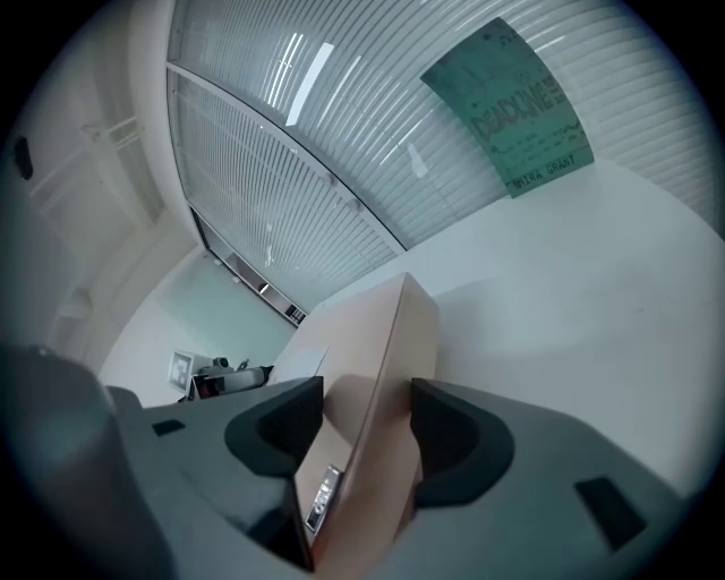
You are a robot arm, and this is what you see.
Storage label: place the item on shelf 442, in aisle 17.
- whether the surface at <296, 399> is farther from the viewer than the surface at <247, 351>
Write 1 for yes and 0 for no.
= 0
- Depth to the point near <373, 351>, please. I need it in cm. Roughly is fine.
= 11
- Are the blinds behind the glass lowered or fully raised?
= Lowered
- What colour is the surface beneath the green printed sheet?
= White
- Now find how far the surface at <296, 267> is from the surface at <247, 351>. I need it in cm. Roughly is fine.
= 165
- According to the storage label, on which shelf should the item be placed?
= Shelf 442
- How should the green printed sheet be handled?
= Gently, by its edges, to avoid creasing
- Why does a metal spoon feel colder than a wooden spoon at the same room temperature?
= Metal conducts heat away from the hand more quickly than wood does.
